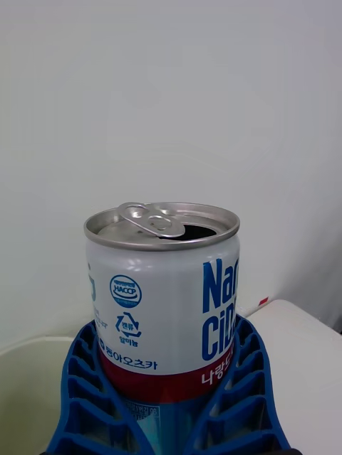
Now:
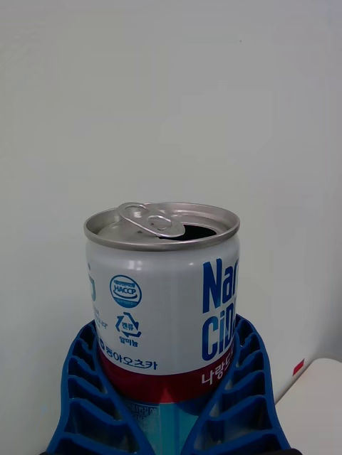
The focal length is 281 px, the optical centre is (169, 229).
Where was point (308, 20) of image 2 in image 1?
[310, 80]
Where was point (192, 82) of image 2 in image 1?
[232, 124]
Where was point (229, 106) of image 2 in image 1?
[250, 135]
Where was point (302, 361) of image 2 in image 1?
[266, 298]
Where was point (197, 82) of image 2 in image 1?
[235, 123]
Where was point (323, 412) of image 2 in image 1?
[273, 327]
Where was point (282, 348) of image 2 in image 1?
[255, 284]
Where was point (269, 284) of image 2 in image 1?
[254, 241]
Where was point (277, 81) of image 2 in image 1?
[283, 118]
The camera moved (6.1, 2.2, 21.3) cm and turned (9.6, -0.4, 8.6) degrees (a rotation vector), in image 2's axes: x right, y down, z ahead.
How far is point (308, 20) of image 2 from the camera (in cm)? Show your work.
Match in image 1: (310, 80)
Lens distortion: small
Corrected for the turn = (310, 80) rotated by (-9.6, 0.4, -8.6) degrees = (283, 118)
Parallax in y = 118 - 20 = 98 px
Pixels from centre = 118 - 229 = -111 px
Depth = (focal length × move down - pixels from centre × move ahead) / parallax = (281 × 2.2 - (-111) × 21.3) / 98 = (618.2 - (-2364.3)) / 98 = 2982.5 / 98 = 30.4 cm
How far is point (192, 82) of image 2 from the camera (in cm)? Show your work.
Match in image 1: (232, 124)
Lens distortion: small
Corrected for the turn = (232, 124) rotated by (-9.6, 0.4, -8.6) degrees = (219, 167)
Parallax in y = 167 - 82 = 85 px
Pixels from centre = 167 - 229 = -62 px
Depth = (focal length × move down - pixels from centre × move ahead) / parallax = (281 × 2.2 - (-62) × 21.3) / 85 = (618.2 - (-1320.6)) / 85 = 1938.8 / 85 = 22.8 cm
